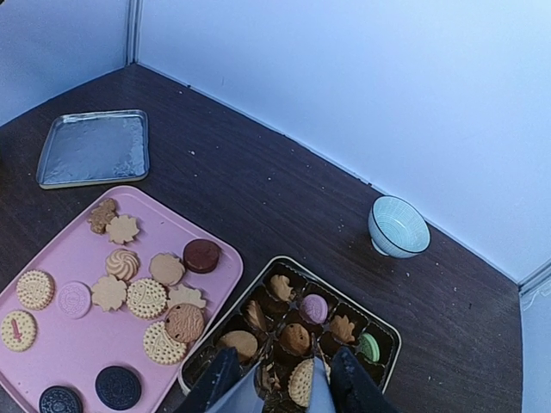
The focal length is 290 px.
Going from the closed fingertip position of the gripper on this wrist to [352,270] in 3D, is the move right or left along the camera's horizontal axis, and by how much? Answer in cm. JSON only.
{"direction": "right", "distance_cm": 10.5}

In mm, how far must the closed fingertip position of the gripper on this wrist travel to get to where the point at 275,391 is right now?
180

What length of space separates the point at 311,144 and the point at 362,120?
0.13 m

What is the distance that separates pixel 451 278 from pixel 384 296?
17.4 centimetres

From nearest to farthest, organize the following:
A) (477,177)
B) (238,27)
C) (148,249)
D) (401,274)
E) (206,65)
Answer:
1. (148,249)
2. (401,274)
3. (477,177)
4. (238,27)
5. (206,65)

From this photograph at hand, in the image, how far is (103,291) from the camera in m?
0.27

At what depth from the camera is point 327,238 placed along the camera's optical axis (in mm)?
439

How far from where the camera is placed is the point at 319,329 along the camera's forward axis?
0.958ft

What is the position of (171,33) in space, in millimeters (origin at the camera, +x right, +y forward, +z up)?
(-259, 588, 412)

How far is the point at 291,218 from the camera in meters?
0.45

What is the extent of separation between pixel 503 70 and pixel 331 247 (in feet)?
1.37

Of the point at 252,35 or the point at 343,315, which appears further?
the point at 252,35

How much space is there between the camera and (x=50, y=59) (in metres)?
0.45

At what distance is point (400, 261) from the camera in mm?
452

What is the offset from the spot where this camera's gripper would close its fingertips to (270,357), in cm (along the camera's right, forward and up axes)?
(-1.0, 16.6, -9.5)

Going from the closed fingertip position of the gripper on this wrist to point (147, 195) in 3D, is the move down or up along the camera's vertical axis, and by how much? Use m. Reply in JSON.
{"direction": "up", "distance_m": 0.067}

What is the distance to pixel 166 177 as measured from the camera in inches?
16.71

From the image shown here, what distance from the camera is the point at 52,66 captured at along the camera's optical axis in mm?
463

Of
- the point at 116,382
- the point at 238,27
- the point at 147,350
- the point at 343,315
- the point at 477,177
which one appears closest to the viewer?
the point at 116,382

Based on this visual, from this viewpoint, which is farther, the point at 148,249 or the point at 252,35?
the point at 252,35

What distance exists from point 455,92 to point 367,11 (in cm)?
20.4

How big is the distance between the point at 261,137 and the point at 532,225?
2.002 ft

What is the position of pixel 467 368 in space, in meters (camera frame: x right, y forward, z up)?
(0.295, 0.341, -0.257)

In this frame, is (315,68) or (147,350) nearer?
(147,350)

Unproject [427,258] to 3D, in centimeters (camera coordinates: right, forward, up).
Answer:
(26.7, 47.6, -9.8)

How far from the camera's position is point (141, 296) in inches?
11.19

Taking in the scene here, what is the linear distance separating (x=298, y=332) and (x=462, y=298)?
34.7 centimetres
